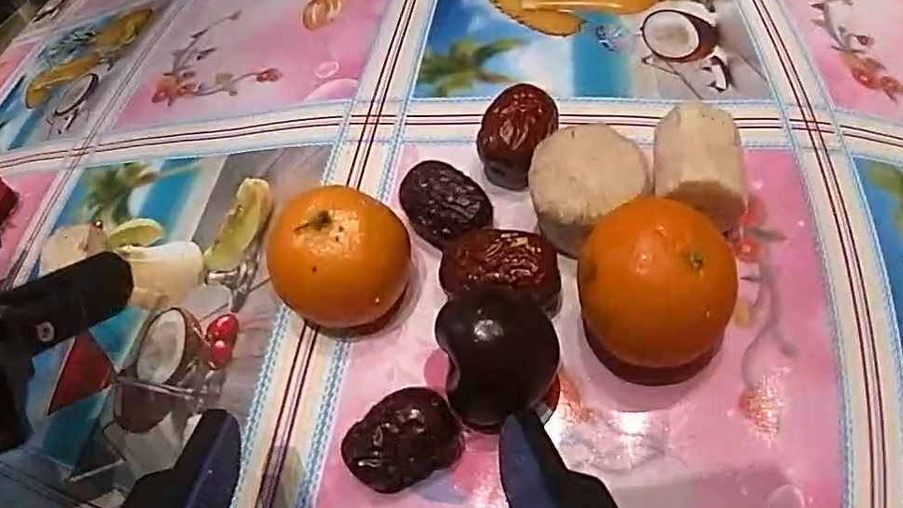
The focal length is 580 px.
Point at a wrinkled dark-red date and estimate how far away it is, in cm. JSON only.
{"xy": [402, 440], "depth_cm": 12.0}
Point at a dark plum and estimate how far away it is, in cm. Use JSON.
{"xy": [495, 351], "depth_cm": 11.4}
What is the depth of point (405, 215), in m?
0.167
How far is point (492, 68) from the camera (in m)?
0.191
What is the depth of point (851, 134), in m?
0.133
